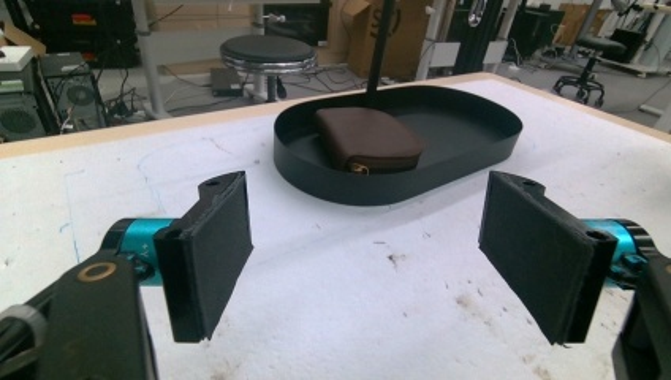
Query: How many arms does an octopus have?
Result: An octopus has eight arms.
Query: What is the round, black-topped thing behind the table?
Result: A stool
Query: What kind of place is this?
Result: It looks like a cluttered lab or workshop with a white-topped table in front.
Query: Estimate, in the real 3D scene, the distance from pixel 578,95 to pixel 477,219. Tell me briefly.
Result: Straight line: 338.9 centimeters.
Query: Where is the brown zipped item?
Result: It is inside the black oval tray.
Query: Which of these two is further from the camera: pixel 363,312, the brown leather wallet at 372,138? Answer in a sentence.
Result: I'd go with the brown leather wallet at 372,138.
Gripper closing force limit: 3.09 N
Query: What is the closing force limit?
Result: 3.09 N
